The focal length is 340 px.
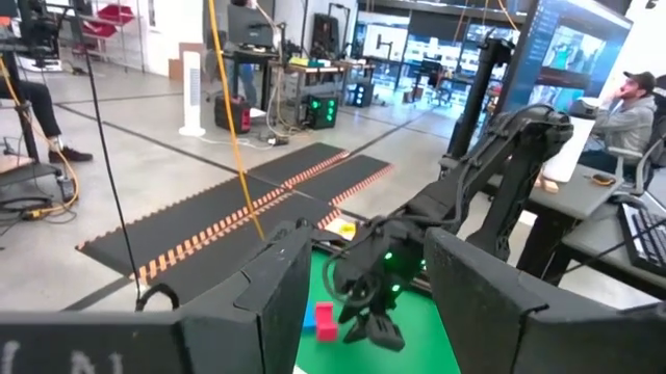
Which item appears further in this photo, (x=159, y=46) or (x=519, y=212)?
(x=159, y=46)

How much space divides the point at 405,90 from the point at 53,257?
508.6cm

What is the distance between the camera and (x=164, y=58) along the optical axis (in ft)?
17.96

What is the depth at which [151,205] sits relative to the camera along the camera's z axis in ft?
8.07

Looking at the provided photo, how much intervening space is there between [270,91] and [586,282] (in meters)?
4.12

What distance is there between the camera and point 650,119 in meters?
2.72

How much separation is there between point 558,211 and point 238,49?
4.25 metres

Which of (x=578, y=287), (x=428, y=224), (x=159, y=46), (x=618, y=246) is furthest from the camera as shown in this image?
(x=159, y=46)

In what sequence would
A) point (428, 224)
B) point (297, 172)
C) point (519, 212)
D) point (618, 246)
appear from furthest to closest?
point (297, 172)
point (618, 246)
point (519, 212)
point (428, 224)

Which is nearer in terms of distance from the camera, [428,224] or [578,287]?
[428,224]

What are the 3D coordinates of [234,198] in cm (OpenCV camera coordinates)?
(-81.1, 6.9, 270.6)

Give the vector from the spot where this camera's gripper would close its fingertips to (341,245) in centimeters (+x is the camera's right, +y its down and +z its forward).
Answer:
(0.5, 11.6, 71.2)

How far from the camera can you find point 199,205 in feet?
8.36

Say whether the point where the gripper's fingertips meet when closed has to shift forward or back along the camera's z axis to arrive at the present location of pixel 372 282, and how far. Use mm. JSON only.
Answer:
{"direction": "forward", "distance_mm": 372}

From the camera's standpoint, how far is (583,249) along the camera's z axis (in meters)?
0.88

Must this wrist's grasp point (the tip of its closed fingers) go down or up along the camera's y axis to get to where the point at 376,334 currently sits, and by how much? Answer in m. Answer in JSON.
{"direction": "down", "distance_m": 0.180}

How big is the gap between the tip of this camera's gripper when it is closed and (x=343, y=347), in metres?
0.52

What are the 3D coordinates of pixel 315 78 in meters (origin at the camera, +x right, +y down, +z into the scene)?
(-0.303, -1.697, 5.104)

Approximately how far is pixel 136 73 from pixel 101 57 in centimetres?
64.2

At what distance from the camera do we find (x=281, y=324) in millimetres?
71

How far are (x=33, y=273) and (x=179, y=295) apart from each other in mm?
771

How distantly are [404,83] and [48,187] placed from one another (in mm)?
4858

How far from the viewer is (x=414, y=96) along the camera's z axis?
5.57 metres

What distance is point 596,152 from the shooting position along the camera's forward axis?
119.80 inches

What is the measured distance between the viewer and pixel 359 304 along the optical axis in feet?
1.66

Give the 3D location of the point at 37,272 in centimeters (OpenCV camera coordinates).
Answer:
(-155.4, 43.0, 174.2)

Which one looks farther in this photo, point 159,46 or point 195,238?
point 159,46
